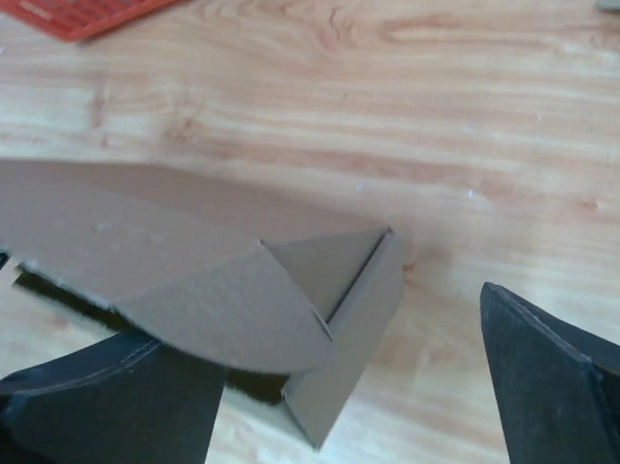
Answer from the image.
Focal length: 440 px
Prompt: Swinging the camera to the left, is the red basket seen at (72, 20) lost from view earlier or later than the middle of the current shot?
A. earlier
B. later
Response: B

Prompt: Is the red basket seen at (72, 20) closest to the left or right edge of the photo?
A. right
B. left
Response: B

